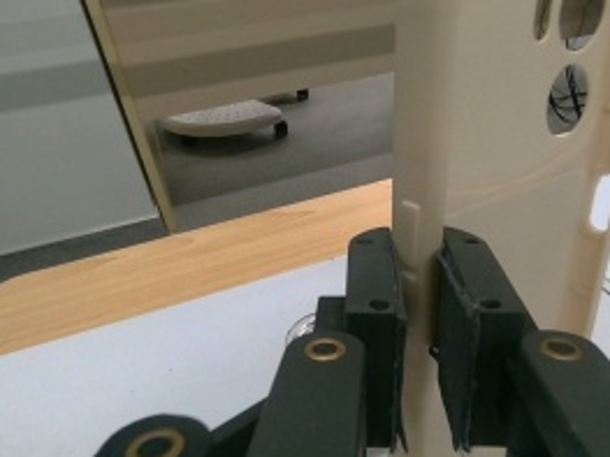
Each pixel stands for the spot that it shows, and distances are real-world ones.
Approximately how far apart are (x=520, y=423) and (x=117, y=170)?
52.61 inches

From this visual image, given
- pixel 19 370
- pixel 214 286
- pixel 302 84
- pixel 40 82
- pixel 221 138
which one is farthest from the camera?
pixel 221 138

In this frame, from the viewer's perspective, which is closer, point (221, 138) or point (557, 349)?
point (557, 349)

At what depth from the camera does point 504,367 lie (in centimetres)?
7.4

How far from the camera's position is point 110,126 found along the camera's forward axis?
1.239 metres

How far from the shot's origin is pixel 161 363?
24.5 centimetres

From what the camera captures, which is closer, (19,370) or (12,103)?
(19,370)

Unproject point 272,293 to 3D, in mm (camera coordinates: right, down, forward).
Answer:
(-17, 35, 274)

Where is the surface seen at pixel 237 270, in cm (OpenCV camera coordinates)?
(-4.1, 2.6, 32.3)

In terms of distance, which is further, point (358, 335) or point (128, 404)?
point (128, 404)

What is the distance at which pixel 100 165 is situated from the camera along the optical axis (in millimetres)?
1286

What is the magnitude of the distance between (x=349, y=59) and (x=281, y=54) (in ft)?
0.608

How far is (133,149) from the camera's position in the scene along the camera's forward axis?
129.4 cm

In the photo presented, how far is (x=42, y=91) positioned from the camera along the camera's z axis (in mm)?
1162

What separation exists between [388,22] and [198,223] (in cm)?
76.8

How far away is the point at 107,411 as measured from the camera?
227 millimetres

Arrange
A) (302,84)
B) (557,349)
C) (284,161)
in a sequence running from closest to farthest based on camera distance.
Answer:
(557,349)
(302,84)
(284,161)

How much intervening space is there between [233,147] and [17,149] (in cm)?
76.5

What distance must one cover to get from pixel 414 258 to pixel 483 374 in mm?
28

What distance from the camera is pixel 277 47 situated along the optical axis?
1285 millimetres

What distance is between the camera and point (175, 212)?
1565mm

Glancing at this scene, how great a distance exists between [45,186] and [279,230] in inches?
43.54

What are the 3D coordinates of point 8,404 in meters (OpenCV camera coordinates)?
(-0.131, 0.079, 0.237)
